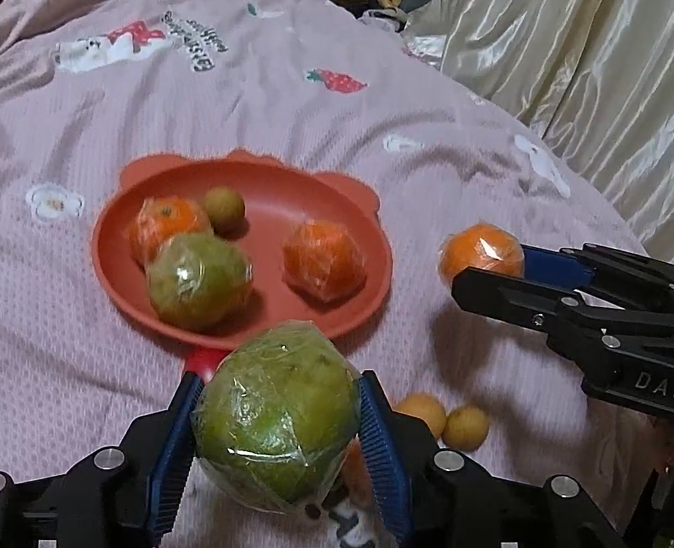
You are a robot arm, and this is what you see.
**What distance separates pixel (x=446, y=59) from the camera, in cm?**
127.7 centimetres

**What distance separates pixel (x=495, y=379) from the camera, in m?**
0.213 metres

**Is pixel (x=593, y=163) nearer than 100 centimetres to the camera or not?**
no

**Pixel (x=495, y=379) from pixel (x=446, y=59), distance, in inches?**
54.4 inches

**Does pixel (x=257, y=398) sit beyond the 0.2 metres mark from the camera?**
no

